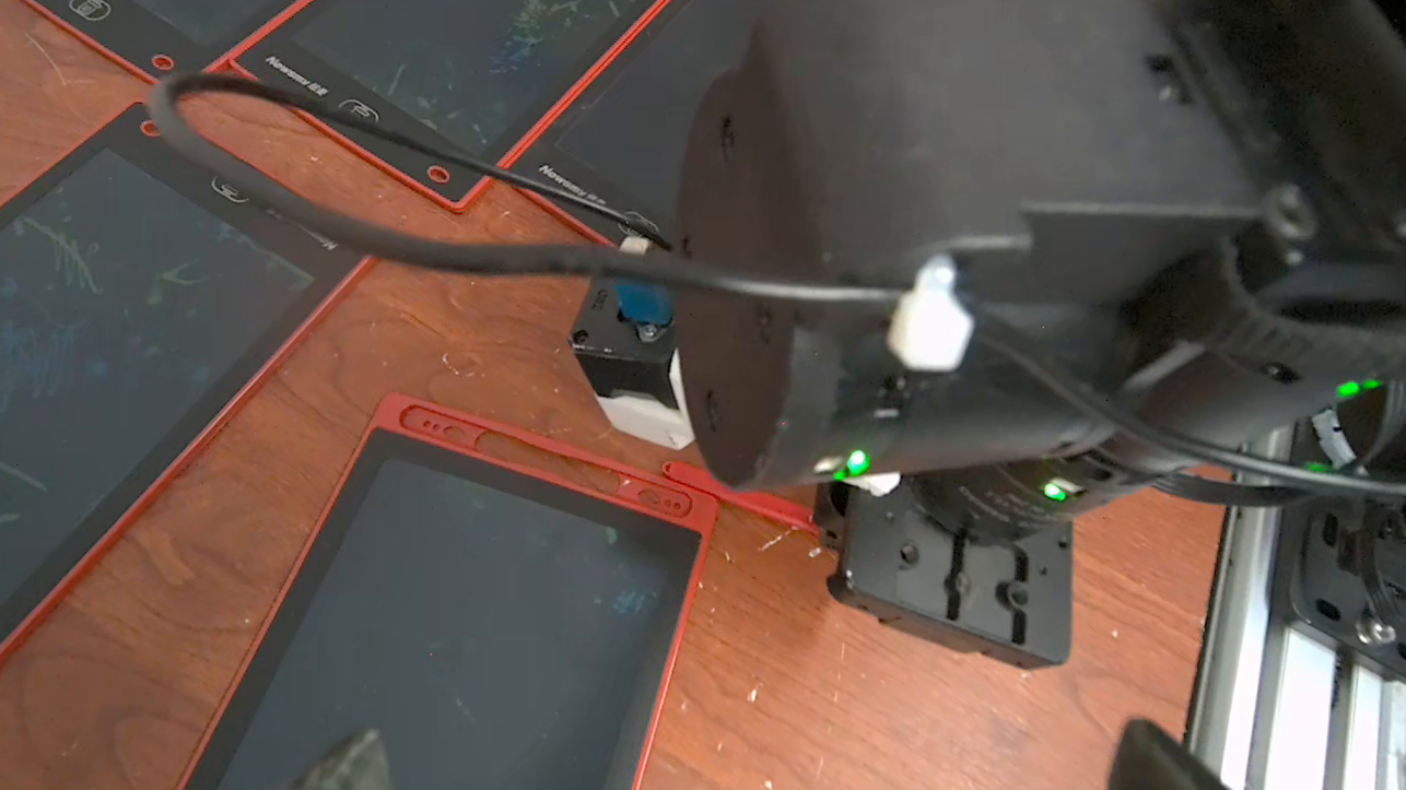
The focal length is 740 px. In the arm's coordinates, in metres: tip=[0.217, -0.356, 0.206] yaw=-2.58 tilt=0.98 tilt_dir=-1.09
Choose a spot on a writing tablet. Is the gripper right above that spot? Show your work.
Writing tablet: pixel (456, 35)
Going straight down, the gripper lands at: (701, 757)
Offset right in the image ≈ -0.138 m
Offset up in the image ≈ 0.309 m
Image right, in the arm's axes = (cos(yaw), sin(yaw)) = (cos(-2.58), sin(-2.58)) = (-0.846, -0.533)
Image up, in the arm's axes = (-sin(yaw), cos(yaw)) = (0.533, -0.846)
Move = offset right × image right + offset up × image up = -0.138 × (-0.846, -0.533) + 0.309 × (0.533, -0.846) = (0.281, -0.188) m
New position = tip + move = (0.217, -0.356) + (0.281, -0.188) = (0.498, -0.544) m
Length of the move = √(0.281² + (-0.188)²) = 0.338 m
Lined up (within 0.02 m)? 0.338 ≥ 0.02, so no
